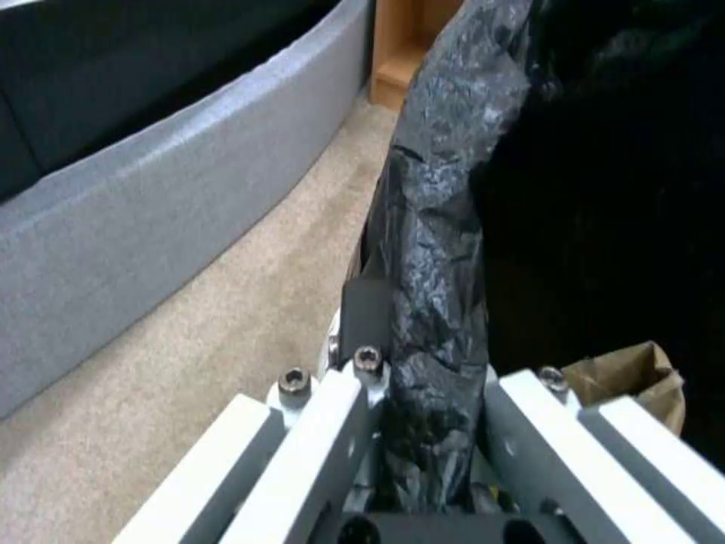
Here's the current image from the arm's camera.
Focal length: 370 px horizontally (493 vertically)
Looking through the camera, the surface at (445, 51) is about 11 cm away.
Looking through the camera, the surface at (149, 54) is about 46 cm away.
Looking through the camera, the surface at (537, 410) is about 8 cm away.
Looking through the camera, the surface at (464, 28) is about 11 cm away.
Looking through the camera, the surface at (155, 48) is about 47 cm away.
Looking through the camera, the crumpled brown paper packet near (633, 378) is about 20 cm away.
